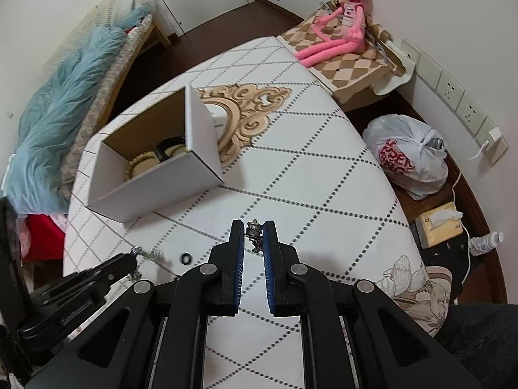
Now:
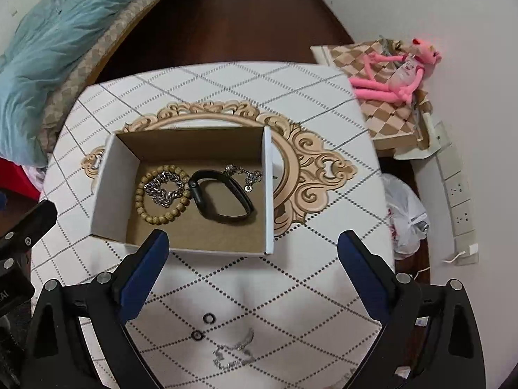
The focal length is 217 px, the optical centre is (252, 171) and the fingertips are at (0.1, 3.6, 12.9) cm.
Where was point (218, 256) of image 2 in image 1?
[187, 199]
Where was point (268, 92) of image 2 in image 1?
[210, 77]
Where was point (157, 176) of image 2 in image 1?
[138, 163]
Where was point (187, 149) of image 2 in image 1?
[150, 132]
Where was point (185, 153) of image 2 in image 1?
[151, 136]
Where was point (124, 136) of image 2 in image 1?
[107, 140]
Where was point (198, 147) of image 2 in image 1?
[156, 126]
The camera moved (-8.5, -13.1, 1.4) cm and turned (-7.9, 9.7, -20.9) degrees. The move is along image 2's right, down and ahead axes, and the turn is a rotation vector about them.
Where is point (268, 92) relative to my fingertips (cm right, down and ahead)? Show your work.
Same point in image 1: (210, 77)
Lens distortion: too large to triangulate
Depth ≈ 31.9 cm
Right of the camera ≈ 2.4 cm
Down from the camera ≈ -12.3 cm
From the fingertips = (right, down, depth) − fingertips = (2.4, -12.3, 31.9) − (0.1, 3.6, 12.9) = (2.3, -15.9, 19.0) cm
Between the fingers? no
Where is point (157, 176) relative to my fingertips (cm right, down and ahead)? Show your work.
Same point in image 1: (138, 163)
Lens distortion: too large to triangulate
Depth ≈ 25.5 cm
Right of the camera ≈ -12.0 cm
Down from the camera ≈ 0.6 cm
From the fingertips = (right, down, depth) − fingertips = (-12.0, 0.6, 25.5) − (0.1, 3.6, 12.9) = (-12.1, -3.0, 12.6) cm
Between the fingers? no
